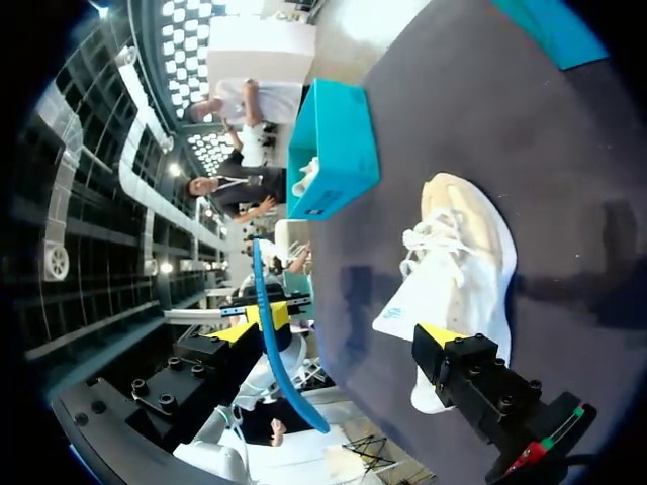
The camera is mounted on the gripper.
Distance from camera to the surface at (289, 117) minus distance to the surface at (483, 161): what is it?
125 centimeters behind.
The surface at (311, 374) vs the surface at (217, 151): is the first one farther from the camera?
No.
What's the distance from my viewpoint to the surface at (401, 239)?
It's roughly 38 centimeters from the lens.
distance camera the surface at (322, 249)
About 80 centimeters from the camera.
